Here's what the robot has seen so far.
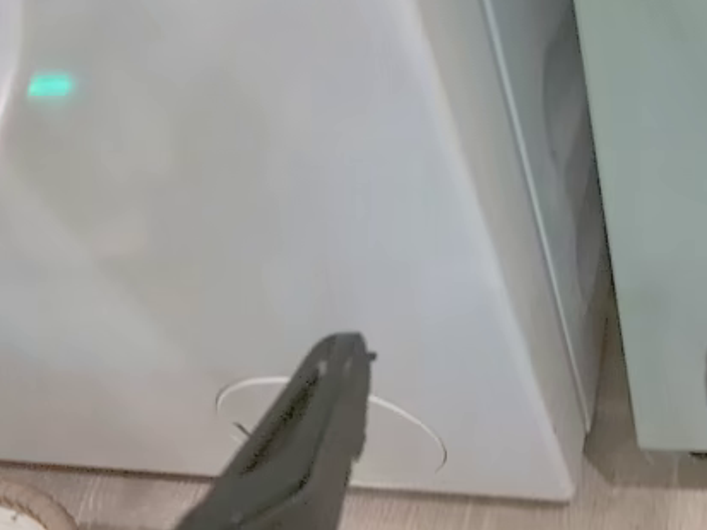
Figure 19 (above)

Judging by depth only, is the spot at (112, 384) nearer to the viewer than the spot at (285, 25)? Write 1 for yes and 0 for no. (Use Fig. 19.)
0
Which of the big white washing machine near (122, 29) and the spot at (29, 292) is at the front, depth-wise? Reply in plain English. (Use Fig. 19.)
The closer one is the big white washing machine near (122, 29).
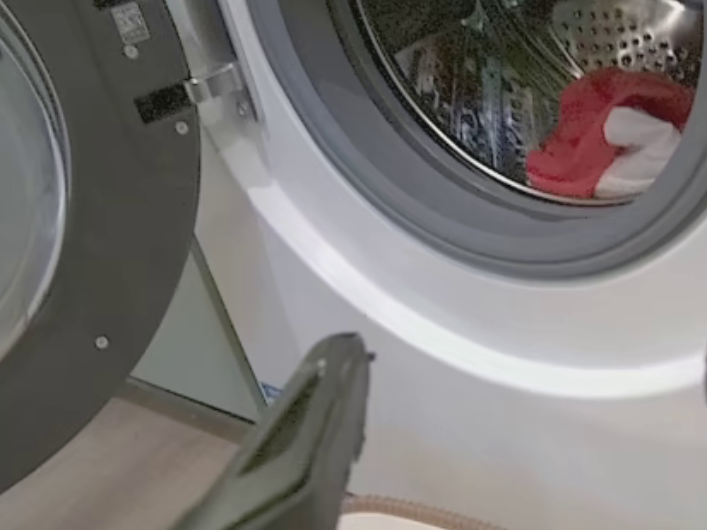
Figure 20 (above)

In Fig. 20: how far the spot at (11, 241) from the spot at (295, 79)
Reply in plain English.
They're about 195 mm apart.
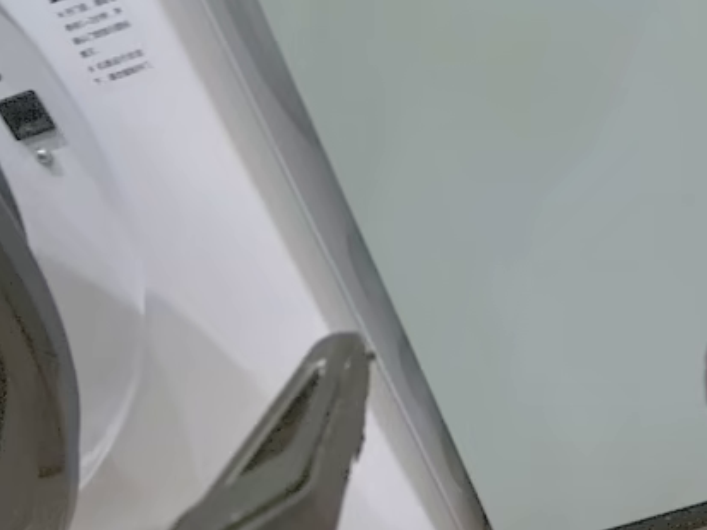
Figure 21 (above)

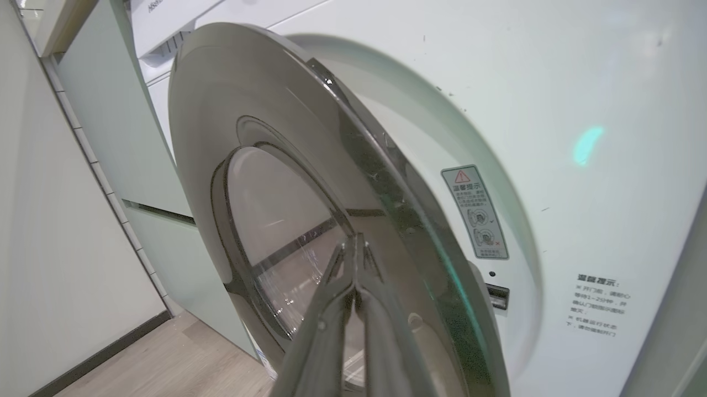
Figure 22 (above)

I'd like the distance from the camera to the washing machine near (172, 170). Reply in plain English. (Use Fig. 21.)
453 mm.
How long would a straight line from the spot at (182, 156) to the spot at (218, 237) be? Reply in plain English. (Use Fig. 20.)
They're about 125 mm apart.
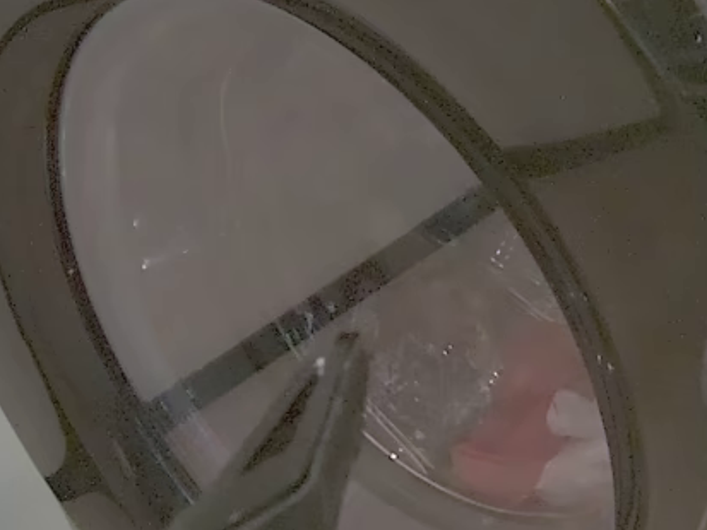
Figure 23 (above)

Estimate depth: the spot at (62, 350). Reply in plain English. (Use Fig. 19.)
Its depth is about 407 mm.
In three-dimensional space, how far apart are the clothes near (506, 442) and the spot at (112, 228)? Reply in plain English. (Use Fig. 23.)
The distance is about 220 mm.
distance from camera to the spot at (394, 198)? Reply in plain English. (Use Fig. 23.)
Roughly 293 mm.
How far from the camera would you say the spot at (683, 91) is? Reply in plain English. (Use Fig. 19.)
It's roughly 202 mm from the lens.
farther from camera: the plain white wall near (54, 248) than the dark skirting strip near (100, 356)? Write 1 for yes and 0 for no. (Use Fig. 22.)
0
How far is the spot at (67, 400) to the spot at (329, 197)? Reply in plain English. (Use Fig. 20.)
Straight line: 213 mm.
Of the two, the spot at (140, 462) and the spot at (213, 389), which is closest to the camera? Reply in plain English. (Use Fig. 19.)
Going with the spot at (213, 389).
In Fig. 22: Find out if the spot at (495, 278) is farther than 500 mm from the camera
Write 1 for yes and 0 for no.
0
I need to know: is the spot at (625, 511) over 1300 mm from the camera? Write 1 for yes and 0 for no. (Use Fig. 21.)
0
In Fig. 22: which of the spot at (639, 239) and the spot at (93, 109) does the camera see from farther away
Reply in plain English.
The spot at (93, 109) is deeper.
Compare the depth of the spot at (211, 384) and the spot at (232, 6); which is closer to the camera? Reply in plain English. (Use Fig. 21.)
The spot at (232, 6) is nearer the lens.
